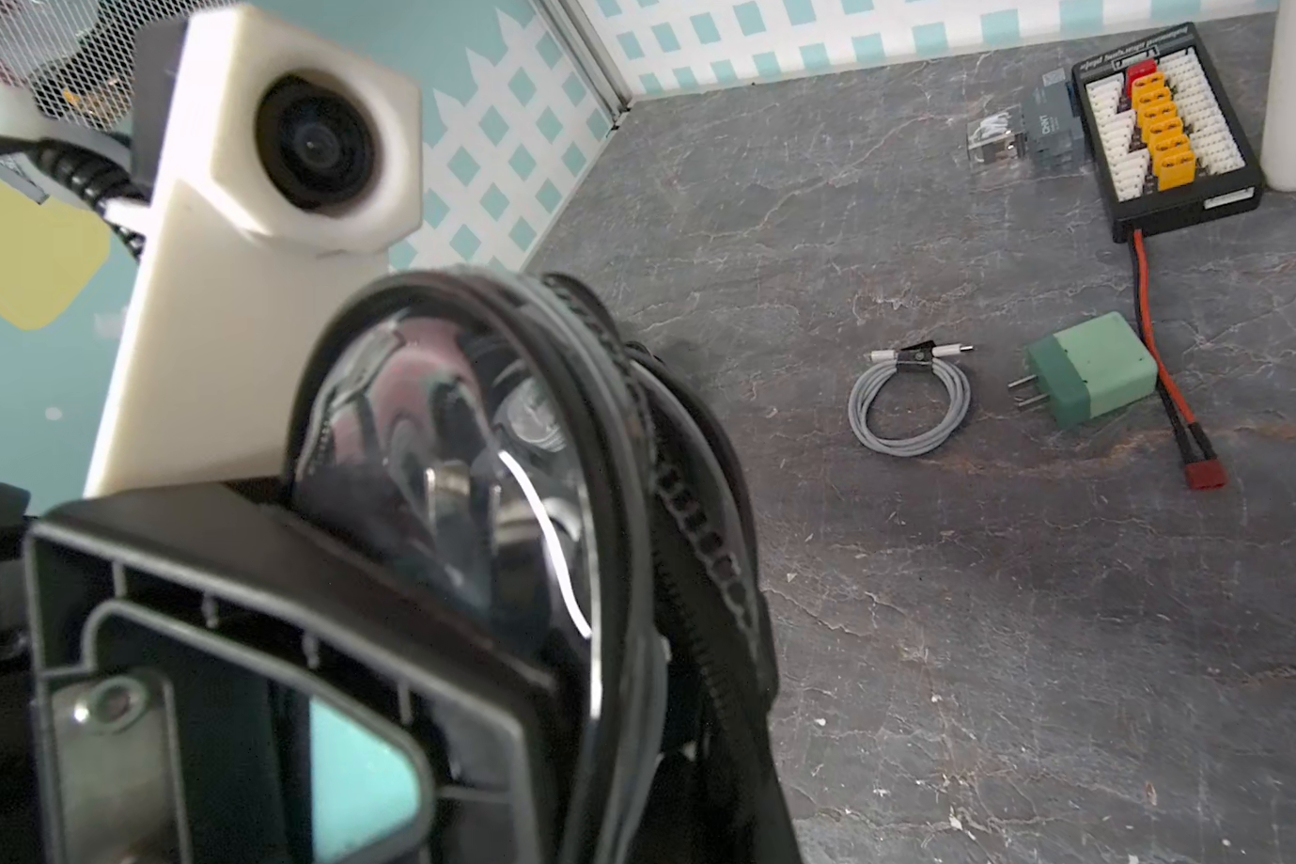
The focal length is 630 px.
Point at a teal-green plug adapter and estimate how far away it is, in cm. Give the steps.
Pixel: (1090, 370)
Opposite edges: (1064, 329), (1099, 417)
Span in pixels = √((1099 - 1064)² + (417 - 329)²) = 95 px
True span ≈ 4.6 cm
Distance from the camera = focal length · true span / span in pixels = 630 · 4.6 / 95 = 30.5 cm
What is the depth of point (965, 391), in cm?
36.5
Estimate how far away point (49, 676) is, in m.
0.08
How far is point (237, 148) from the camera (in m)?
0.10
